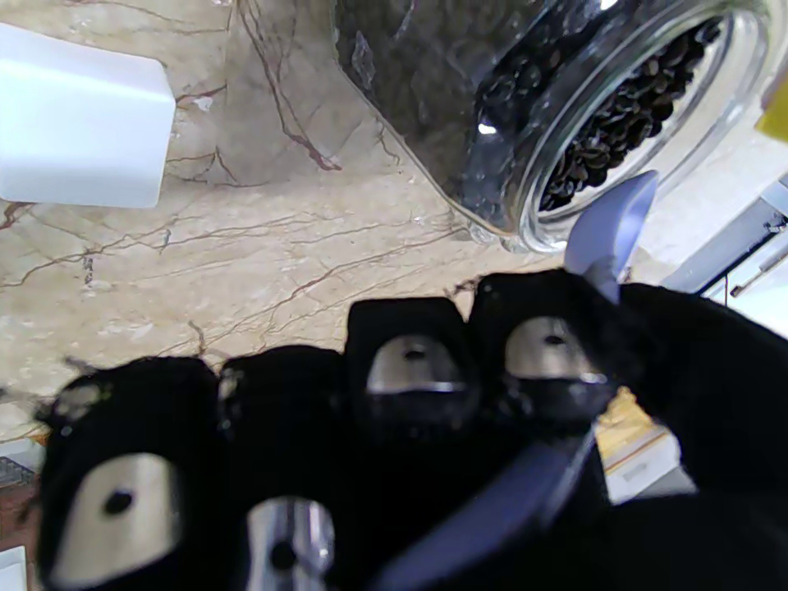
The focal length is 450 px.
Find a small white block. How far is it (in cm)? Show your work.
Position in the image: (80, 99)
Opposite edges: (74, 203), (82, 46)
Size in the image = sqrt((82 - 74)^2 + (203 - 46)^2) = 157 px
Physical size ≈ 6.1 cm
Distance = focal length * physical size / size in the image = 450 * 6.1 / 157 = 17.5 cm
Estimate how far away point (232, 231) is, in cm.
27.7
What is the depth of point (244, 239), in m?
0.286
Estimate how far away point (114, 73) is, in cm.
16.8
